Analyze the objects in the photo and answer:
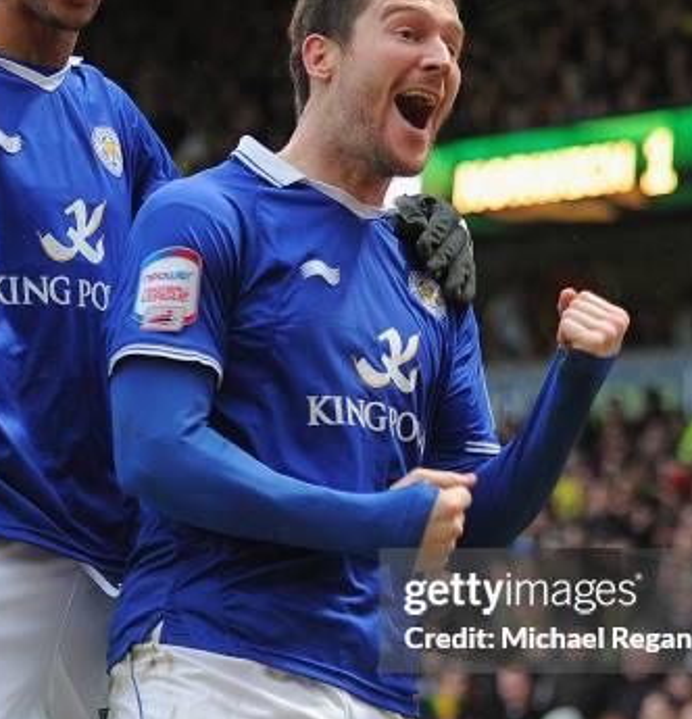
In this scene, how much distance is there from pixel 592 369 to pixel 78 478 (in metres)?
0.97

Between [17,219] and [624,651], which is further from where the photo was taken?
[624,651]

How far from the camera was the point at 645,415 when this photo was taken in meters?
29.3

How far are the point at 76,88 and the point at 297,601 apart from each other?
1310 millimetres

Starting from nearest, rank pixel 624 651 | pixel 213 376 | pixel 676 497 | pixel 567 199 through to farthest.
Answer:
1. pixel 213 376
2. pixel 624 651
3. pixel 676 497
4. pixel 567 199

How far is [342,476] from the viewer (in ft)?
22.2

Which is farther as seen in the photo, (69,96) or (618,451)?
(618,451)

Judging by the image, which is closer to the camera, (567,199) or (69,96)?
(69,96)

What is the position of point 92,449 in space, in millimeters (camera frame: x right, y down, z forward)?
(-414, 146, 7307)

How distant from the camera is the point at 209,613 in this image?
6637 millimetres

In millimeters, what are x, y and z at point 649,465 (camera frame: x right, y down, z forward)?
(1798, 630, 26543)

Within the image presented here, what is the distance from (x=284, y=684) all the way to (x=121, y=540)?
0.83 metres

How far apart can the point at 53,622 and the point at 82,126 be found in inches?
35.2

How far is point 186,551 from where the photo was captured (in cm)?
676

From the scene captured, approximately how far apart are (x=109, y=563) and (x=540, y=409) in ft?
2.72

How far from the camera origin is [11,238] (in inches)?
287

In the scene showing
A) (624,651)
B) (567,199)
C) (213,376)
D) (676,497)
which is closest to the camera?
(213,376)

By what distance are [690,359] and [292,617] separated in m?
26.1

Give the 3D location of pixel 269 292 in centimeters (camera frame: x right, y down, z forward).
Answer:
(-12, -10, 678)

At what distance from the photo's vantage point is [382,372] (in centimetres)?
690

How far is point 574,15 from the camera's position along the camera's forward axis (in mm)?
38445

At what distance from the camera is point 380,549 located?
6337 millimetres

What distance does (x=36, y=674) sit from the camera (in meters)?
7.20
